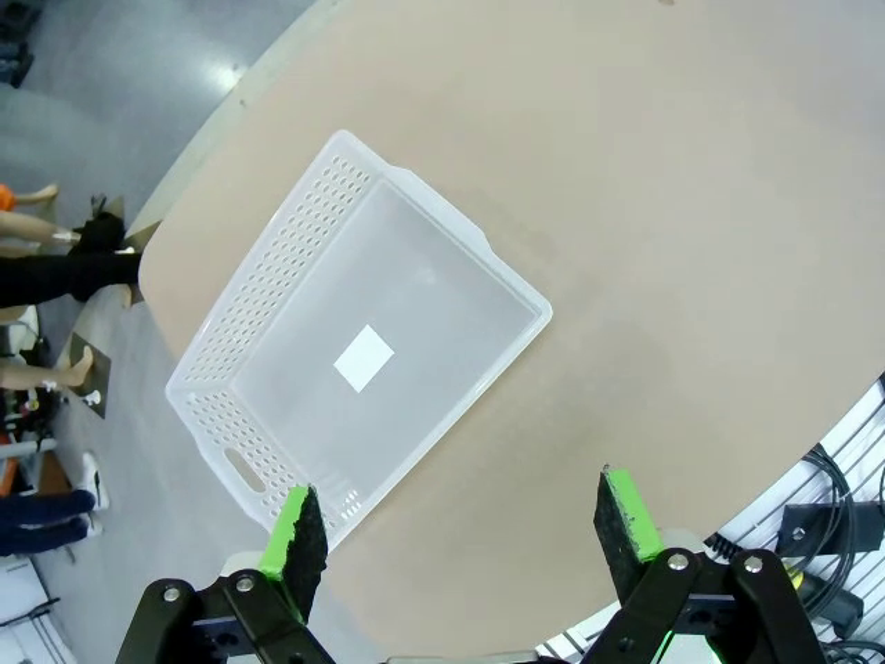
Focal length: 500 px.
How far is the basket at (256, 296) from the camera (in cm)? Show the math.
Physical size: about 21.3 cm
Edge pixels: (243, 259), (437, 441)
Apparent size = sqrt((437 - 243)^2 + (441 - 259)^2) = 266 px
Depth = focal length * physical size / apparent size = 500 * 21.3 / 266 = 40.0 cm
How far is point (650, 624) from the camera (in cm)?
7.5
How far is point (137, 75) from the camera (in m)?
1.763
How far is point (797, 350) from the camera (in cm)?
31.7
